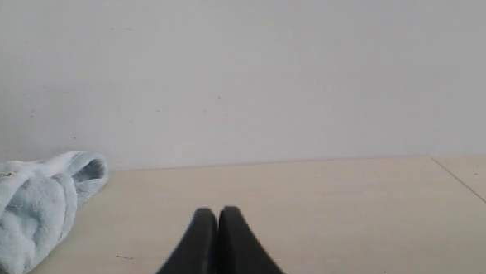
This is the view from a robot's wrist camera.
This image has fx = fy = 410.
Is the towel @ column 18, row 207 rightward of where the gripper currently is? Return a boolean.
false
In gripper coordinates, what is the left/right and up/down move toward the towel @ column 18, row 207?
left by 0.215 m, down by 0.165 m
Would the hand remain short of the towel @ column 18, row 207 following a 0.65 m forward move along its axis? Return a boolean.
false
